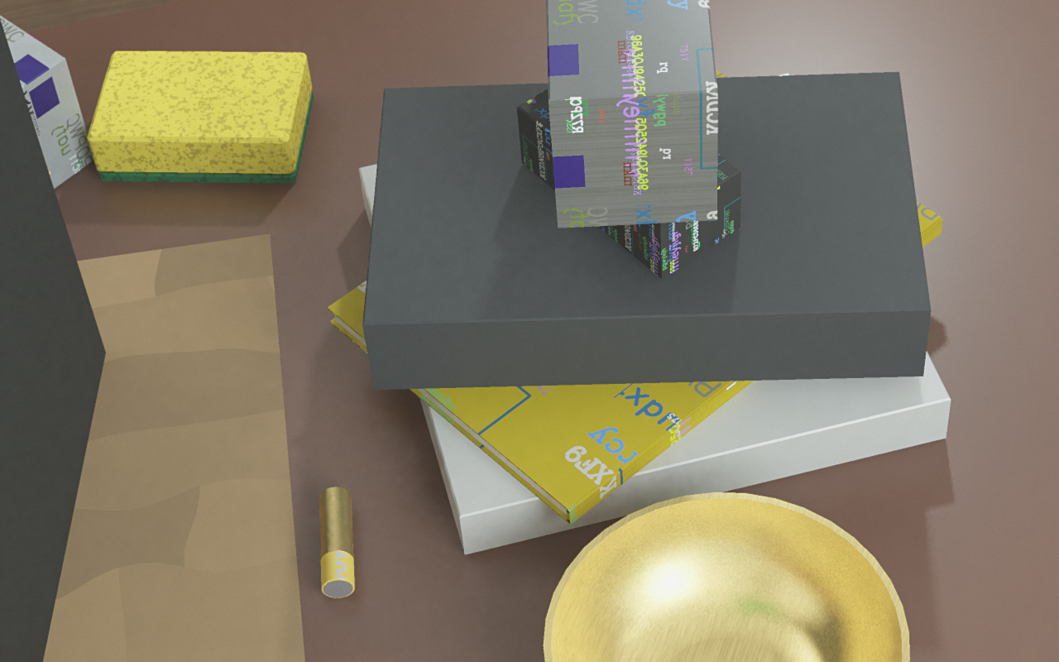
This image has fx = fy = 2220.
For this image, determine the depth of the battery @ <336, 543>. 37.8in
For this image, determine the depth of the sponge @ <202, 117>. 44.0in
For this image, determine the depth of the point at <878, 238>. 37.9in
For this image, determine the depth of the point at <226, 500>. 39.2in
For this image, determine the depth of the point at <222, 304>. 42.3in
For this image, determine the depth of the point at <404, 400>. 40.5in
